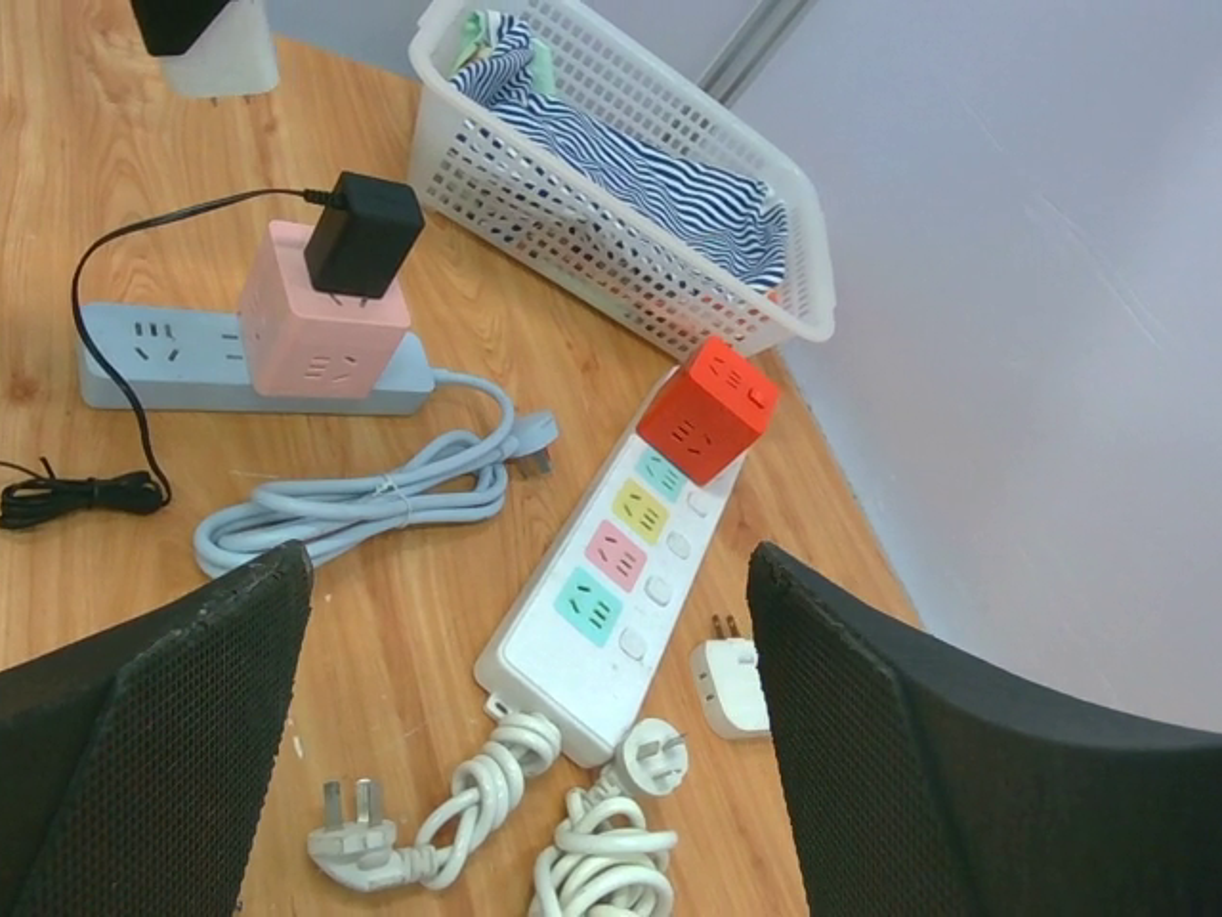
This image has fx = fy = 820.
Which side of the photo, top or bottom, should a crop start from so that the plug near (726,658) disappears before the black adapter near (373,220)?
Bottom
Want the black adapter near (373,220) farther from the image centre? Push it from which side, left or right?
Right
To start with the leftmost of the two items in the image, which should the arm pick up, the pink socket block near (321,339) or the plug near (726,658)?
The pink socket block
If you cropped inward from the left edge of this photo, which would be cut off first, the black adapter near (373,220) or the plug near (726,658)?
The black adapter
